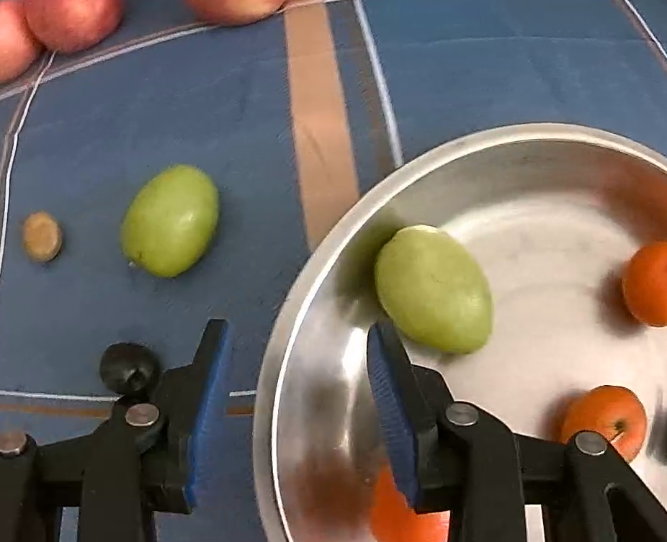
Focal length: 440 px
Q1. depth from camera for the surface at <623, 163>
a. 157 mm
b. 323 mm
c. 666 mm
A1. a. 157 mm

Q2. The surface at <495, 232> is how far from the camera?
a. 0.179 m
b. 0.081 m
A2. a. 0.179 m

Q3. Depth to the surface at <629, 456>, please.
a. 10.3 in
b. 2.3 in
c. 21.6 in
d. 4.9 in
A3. d. 4.9 in

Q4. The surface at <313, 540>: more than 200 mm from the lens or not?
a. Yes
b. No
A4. b. No

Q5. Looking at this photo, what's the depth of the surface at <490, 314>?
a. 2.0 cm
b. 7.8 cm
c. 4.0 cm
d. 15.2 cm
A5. d. 15.2 cm

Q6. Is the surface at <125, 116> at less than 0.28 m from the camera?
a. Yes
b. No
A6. a. Yes

